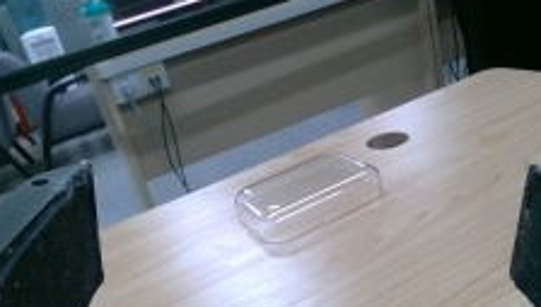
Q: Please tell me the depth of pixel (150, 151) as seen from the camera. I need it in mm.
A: ~1315 millimetres.
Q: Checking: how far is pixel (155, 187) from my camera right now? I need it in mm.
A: ~1336 millimetres.
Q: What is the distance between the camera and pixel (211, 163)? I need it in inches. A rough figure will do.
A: ~54 inches.
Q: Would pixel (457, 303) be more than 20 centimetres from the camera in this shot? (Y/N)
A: Y.
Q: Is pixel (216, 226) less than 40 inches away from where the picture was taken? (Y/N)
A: Y.
